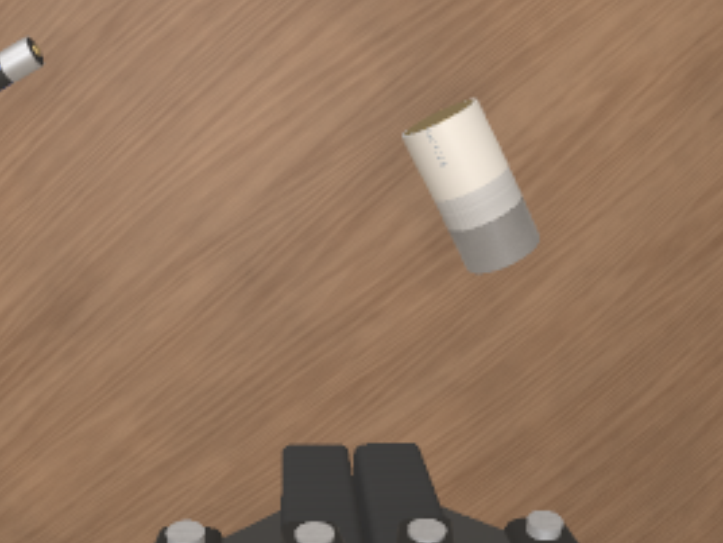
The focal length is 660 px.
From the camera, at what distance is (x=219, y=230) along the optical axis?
263 millimetres

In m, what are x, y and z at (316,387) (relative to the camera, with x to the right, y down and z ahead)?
(-0.019, 0.051, 0.286)

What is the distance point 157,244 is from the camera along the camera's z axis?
0.855ft

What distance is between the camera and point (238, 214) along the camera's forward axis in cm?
26.3

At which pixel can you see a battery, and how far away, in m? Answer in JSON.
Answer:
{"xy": [473, 187], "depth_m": 0.241}

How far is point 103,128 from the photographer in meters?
0.246

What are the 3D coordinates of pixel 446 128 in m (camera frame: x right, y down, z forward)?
(0.031, -0.052, 0.234)

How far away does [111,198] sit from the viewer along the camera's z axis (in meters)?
0.253

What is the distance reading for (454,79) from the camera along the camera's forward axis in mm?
263

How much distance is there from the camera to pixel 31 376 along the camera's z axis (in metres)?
0.265

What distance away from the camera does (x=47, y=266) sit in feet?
0.837
